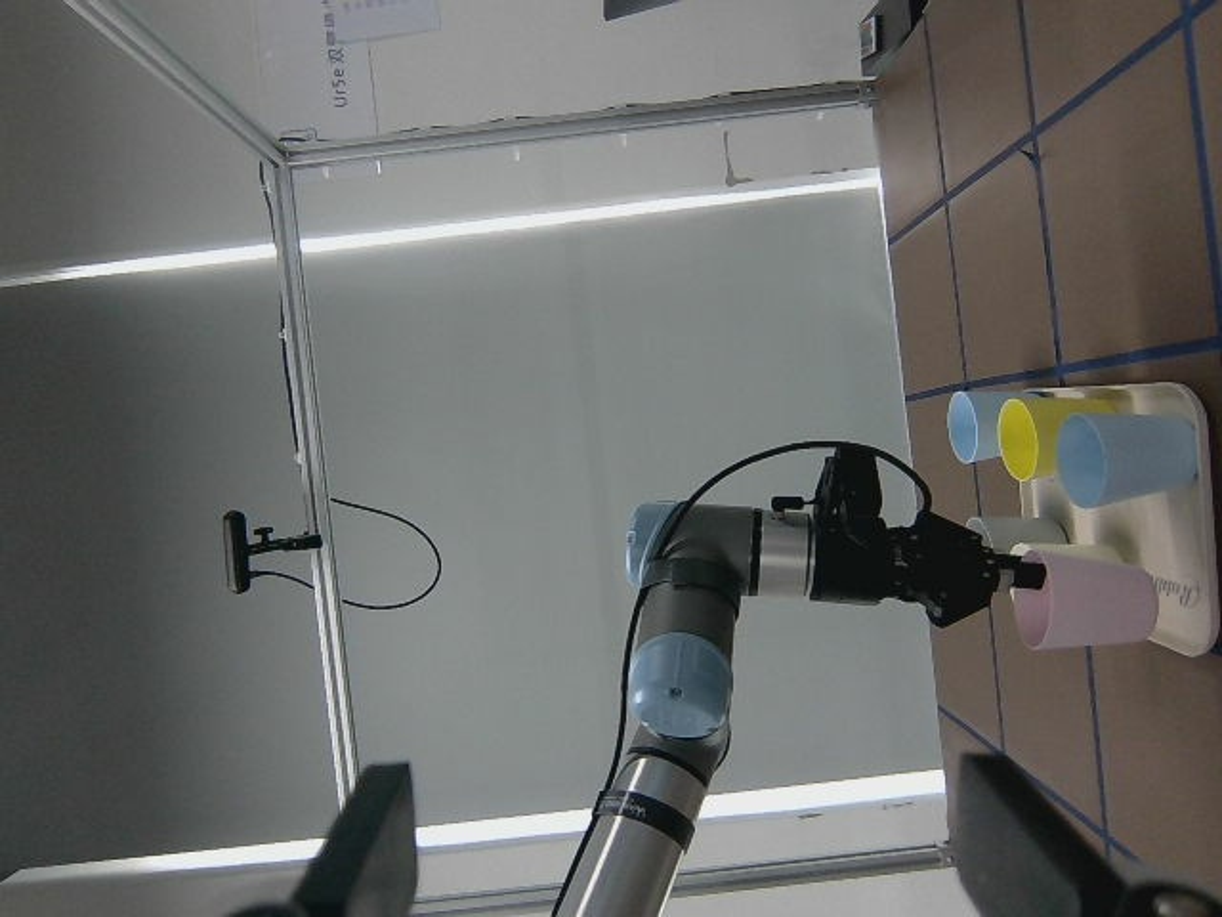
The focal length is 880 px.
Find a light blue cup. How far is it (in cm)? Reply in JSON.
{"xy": [1114, 457], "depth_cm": 67.1}
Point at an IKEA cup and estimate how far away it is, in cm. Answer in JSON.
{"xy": [1028, 421], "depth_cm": 80.0}
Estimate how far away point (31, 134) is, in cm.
230.8
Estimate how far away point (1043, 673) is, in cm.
100.2
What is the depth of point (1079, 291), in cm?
82.9
